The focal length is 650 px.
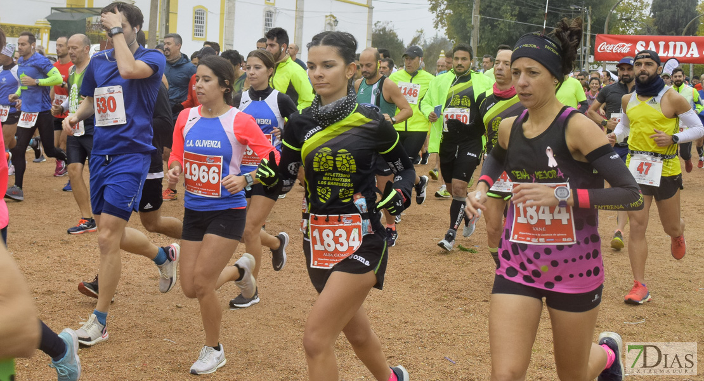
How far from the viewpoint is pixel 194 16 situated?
56.7 m

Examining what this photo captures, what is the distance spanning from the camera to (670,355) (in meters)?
5.01

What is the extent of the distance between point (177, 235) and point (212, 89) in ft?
6.28

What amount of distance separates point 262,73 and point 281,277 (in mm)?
2173

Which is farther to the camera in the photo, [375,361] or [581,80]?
[581,80]

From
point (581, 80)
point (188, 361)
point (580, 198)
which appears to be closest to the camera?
point (580, 198)

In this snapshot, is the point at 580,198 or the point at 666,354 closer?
the point at 580,198

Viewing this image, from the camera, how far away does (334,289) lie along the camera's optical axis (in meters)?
3.40

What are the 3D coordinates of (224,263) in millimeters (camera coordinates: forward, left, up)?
(4566, 888, -511)

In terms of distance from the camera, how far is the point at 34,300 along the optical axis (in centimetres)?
588

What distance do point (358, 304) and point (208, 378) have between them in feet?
5.15

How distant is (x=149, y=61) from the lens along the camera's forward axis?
5.21 m

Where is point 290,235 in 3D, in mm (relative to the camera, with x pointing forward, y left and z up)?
(9086, 859, -621)

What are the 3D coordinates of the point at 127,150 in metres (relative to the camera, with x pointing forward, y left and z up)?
(5.19, 1.78, 0.32)

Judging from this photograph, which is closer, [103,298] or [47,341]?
[47,341]

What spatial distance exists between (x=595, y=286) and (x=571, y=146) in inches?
28.0

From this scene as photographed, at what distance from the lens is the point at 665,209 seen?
6.62m

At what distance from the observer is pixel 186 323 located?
550 centimetres

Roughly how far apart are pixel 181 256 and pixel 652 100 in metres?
5.11

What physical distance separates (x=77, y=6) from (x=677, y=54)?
50.9 metres

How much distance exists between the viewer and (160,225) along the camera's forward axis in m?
5.93

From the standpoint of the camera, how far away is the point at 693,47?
2194 centimetres

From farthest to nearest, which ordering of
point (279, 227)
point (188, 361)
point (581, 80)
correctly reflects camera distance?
point (581, 80)
point (279, 227)
point (188, 361)
